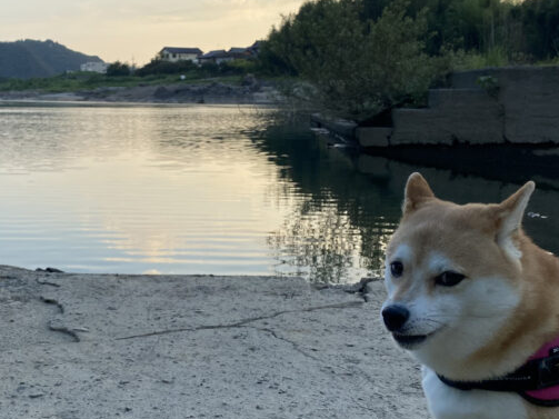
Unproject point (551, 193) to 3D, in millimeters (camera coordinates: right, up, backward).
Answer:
(4550, 258, -13160)

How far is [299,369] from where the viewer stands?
4281 millimetres

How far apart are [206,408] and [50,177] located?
11914 mm

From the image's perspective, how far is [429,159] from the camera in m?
17.9

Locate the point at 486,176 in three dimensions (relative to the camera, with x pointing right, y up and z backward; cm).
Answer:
(415, 67, -1568)

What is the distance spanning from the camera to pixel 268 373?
13.8 feet

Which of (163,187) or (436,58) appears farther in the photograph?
(436,58)

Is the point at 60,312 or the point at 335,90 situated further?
the point at 335,90

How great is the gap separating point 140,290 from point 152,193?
7152 millimetres

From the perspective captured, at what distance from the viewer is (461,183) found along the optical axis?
47.1ft

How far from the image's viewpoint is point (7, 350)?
4.42 m

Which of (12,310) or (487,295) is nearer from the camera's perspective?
(487,295)

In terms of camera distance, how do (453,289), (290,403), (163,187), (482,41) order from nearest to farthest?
(453,289)
(290,403)
(163,187)
(482,41)

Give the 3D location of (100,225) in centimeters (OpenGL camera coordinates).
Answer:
(-247, -21, -997)

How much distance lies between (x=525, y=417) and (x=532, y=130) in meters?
15.0

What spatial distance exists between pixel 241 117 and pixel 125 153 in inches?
983

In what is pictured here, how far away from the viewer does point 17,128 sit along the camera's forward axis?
30813mm

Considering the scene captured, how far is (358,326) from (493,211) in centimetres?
306

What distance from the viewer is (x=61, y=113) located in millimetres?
46596

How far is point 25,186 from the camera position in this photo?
1336 centimetres

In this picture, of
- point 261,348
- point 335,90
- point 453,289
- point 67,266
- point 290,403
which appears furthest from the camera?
point 335,90

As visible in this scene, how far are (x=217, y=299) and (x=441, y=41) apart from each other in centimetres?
2909

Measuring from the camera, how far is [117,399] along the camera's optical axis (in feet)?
12.2
